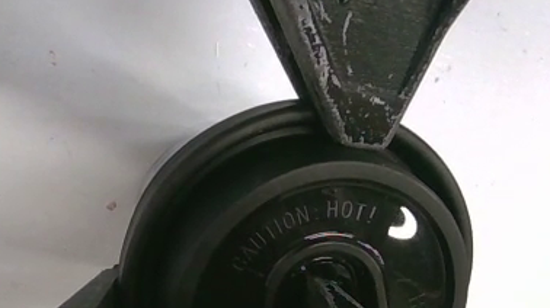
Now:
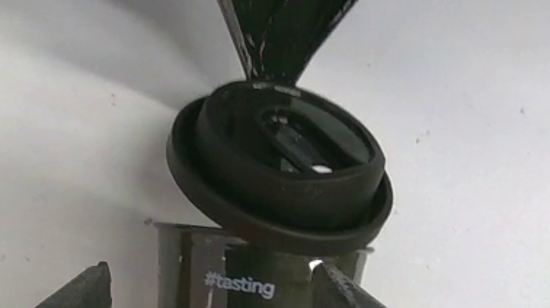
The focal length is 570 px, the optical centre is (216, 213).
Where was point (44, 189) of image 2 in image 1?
out of view
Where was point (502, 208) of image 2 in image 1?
[534, 153]
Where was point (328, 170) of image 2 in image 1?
moved
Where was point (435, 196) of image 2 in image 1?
[456, 146]
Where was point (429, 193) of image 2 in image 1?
[449, 143]
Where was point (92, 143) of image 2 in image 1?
[33, 116]
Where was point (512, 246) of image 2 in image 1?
[542, 197]
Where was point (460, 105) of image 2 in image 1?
[491, 28]
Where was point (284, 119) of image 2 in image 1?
moved
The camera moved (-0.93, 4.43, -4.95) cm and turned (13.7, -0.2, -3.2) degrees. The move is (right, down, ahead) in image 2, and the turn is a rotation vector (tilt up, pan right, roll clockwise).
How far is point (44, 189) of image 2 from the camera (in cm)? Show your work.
In image 1: out of view, so can't triangulate
Estimated depth ~ 26.1 cm
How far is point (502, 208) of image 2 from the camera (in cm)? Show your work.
In image 1: (534, 153)
Lens distortion: small
Corrected for the turn = (534, 153) rotated by (-13.7, 0.2, 3.2) degrees = (538, 308)
Disparity in y = 308 - 208 = 100 px
Pixels from centre = 308 - 213 = 95 px
Depth = (focal length * move down - pixels from centre * move ahead) / disparity = (570 * 4.43 - 95 * (-4.95)) / 100 = (2525.1 - (-470.25)) / 100 = 2995.35 / 100 = 30.0 cm
